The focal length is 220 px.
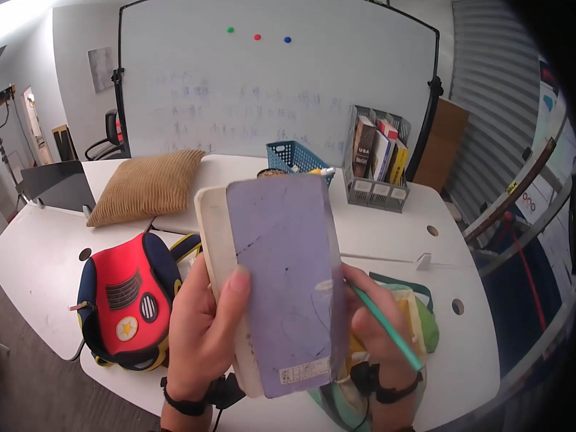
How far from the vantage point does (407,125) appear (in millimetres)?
720

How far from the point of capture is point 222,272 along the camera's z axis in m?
0.158

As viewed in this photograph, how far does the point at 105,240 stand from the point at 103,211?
0.099 metres

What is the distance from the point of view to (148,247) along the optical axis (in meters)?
0.409

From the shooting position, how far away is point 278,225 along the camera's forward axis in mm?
172

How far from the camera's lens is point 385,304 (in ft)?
0.635

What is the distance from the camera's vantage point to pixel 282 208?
6.88 inches

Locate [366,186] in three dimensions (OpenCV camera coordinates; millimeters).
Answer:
(275, -103, 725)

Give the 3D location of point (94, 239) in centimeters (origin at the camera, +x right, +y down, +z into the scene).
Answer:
(-64.2, 7.5, 52.4)

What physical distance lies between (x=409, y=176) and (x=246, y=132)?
763mm

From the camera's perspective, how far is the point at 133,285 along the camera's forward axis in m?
0.399

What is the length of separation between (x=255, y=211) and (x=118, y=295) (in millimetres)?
452

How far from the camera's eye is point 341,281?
0.228 meters

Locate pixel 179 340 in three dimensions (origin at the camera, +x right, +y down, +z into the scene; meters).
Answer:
(-0.079, 0.096, 0.134)

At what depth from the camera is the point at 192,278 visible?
15.0cm

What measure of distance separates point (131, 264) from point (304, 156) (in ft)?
2.294

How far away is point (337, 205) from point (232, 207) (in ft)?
2.134

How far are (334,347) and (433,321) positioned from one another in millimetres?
368
